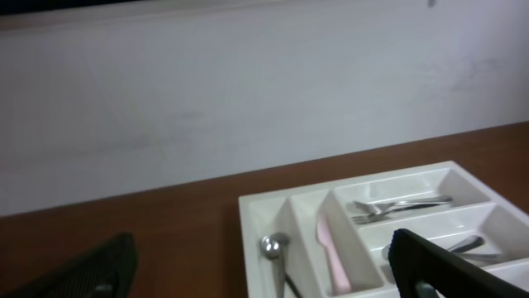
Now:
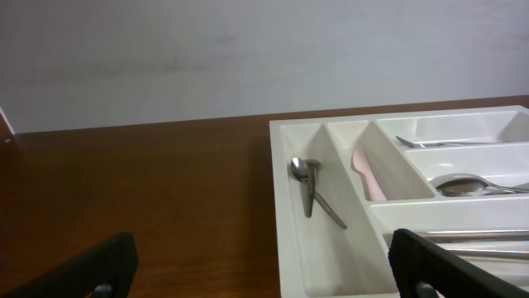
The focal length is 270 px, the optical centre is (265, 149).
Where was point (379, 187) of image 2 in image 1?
[341, 263]
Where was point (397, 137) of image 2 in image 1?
[354, 202]
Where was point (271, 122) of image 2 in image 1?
[240, 199]
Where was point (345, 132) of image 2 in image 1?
[308, 201]
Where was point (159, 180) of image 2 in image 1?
[139, 273]
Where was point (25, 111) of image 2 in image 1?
out of view
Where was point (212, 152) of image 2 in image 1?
[187, 231]
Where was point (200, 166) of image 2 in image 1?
[177, 250]
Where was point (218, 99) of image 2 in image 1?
[188, 166]
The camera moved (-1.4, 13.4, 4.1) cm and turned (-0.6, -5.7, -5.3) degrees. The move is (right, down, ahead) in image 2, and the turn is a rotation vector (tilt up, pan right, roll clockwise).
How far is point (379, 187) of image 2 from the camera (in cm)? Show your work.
In image 1: (341, 263)
Lens distortion: small
Corrected for the turn = (341, 263) rotated by (0.6, 5.7, 5.3) degrees = (359, 271)
Parallax in y = 271 − 187 = 84 px
Pixels from centre = 271 − 149 = 122 px
Depth = (focal length × move down − pixels from centre × move ahead) / parallax = (270 × 13.4 − 122 × 4.1) / 84 = (3618 − 500.2) / 84 = 3117.8 / 84 = 37.1 cm
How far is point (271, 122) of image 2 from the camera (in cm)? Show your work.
In image 1: (240, 199)
Lens distortion: small
Corrected for the turn = (240, 199) rotated by (0.6, 5.7, 5.3) degrees = (263, 195)
Parallax in y = 195 − 122 = 73 px
Pixels from centre = 195 − 149 = 46 px
Depth = (focal length × move down − pixels from centre × move ahead) / parallax = (270 × 13.4 − 46 × 4.1) / 73 = (3618 − 188.6) / 73 = 3429.4 / 73 = 47.0 cm
